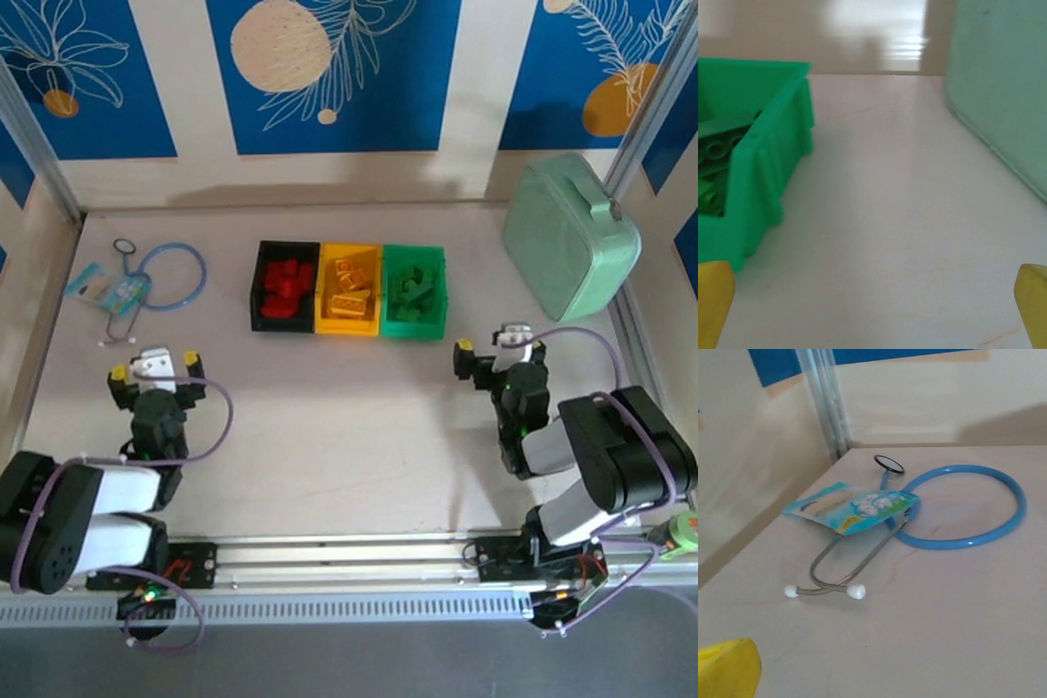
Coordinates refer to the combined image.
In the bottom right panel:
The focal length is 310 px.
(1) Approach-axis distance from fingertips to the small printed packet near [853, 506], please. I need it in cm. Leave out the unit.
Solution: 23
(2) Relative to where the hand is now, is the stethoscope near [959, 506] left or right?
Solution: right
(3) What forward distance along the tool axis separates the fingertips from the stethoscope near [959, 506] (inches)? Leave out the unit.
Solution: 10
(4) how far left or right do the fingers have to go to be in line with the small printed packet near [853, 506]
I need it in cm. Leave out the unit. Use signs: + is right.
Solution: -6
